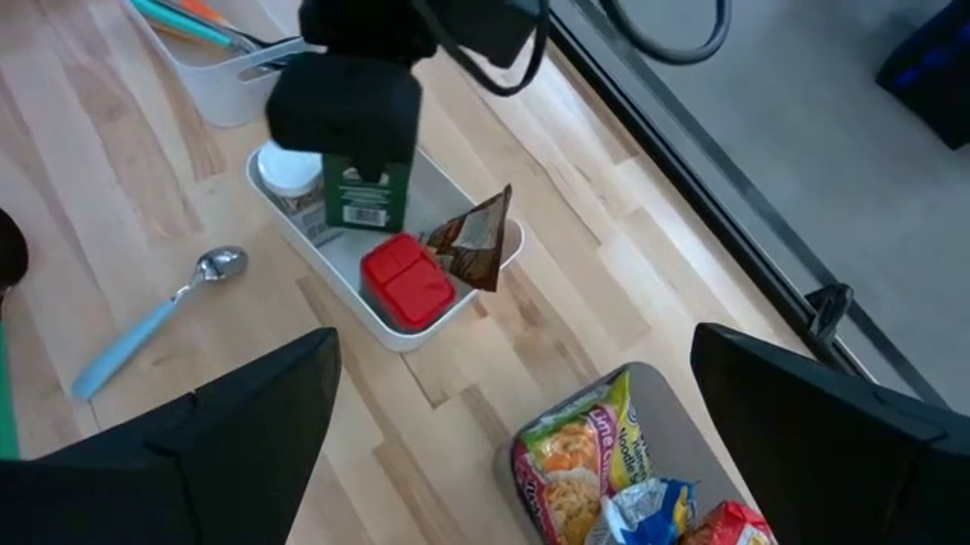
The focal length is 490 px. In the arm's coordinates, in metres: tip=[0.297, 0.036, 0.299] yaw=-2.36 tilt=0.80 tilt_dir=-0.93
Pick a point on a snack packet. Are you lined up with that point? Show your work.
Snack packet: pixel (581, 456)
Spot straight below the gripper: (437, 456)
Error right in the picture ≈ 0.091 m
Error up in the picture ≈ -0.004 m
Picture right, in the arm's axes = (cos(yaw), sin(yaw)) = (cos(-2.36), sin(-2.36)) = (-0.710, -0.704)
Picture up, in the arm's axes = (-sin(yaw), cos(yaw)) = (0.704, -0.710)
Move = error right × picture right + error up × picture up = 0.091 × (-0.710, -0.704) + (-0.004) × (0.704, -0.710) = (-0.067, -0.061) m
Goal = tip + move = (0.297, 0.036) + (-0.067, -0.061) = (0.230, -0.025) m
Distance to move = √((-0.067)² + (-0.061)²) = 0.091 m
Lined up (within 0.02 m)? 0.091 ≥ 0.02, so no
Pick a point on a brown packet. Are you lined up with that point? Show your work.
Brown packet: pixel (463, 242)
Spot straight below the gripper: (437, 456)
Error right in the picture ≈ 0.009 m
Error up in the picture ≈ 0.160 m
Picture right, in the arm's axes = (cos(yaw), sin(yaw)) = (cos(-2.36), sin(-2.36)) = (-0.710, -0.704)
Picture up, in the arm's axes = (-sin(yaw), cos(yaw)) = (0.704, -0.710)
Move = error right × picture right + error up × picture up = 0.009 × (-0.710, -0.704) + 0.160 × (0.704, -0.710) = (0.106, -0.120) m
Goal = tip + move = (0.297, 0.036) + (0.106, -0.120) = (0.403, -0.084) m
Distance to move = √(0.106² + (-0.120)²) = 0.160 m
Lined up (within 0.02 m)? 0.160 ≥ 0.02, so no
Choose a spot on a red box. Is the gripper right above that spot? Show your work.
Red box: pixel (409, 286)
Spot straight below the gripper: (437, 456)
Error right in the picture ≈ -0.030 m
Error up in the picture ≈ 0.106 m
Picture right, in the arm's axes = (cos(yaw), sin(yaw)) = (cos(-2.36), sin(-2.36)) = (-0.710, -0.704)
Picture up, in the arm's axes = (-sin(yaw), cos(yaw)) = (0.704, -0.710)
Move = error right × picture right + error up × picture up = -0.030 × (-0.710, -0.704) + 0.106 × (0.704, -0.710) = (0.096, -0.054) m
Goal = tip + move = (0.297, 0.036) + (0.096, -0.054) = (0.393, -0.018) m
Distance to move = √(0.096² + (-0.054)²) = 0.110 m
Lined up (within 0.02 m)? 0.110 ≥ 0.02, so no
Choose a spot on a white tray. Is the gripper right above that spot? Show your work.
White tray: pixel (440, 202)
Spot straight below the gripper: (437, 456)
Error right in the picture ≈ -0.009 m
Error up in the picture ≈ 0.223 m
Picture right, in the arm's axes = (cos(yaw), sin(yaw)) = (cos(-2.36), sin(-2.36)) = (-0.710, -0.704)
Picture up, in the arm's axes = (-sin(yaw), cos(yaw)) = (0.704, -0.710)
Move = error right × picture right + error up × picture up = -0.009 × (-0.710, -0.704) + 0.223 × (0.704, -0.710) = (0.163, -0.152) m
Goal = tip + move = (0.297, 0.036) + (0.163, -0.152) = (0.460, -0.116) m
Distance to move = √(0.163² + (-0.152)²) = 0.223 m
Lined up (within 0.02 m)? 0.223 ≥ 0.02, so no
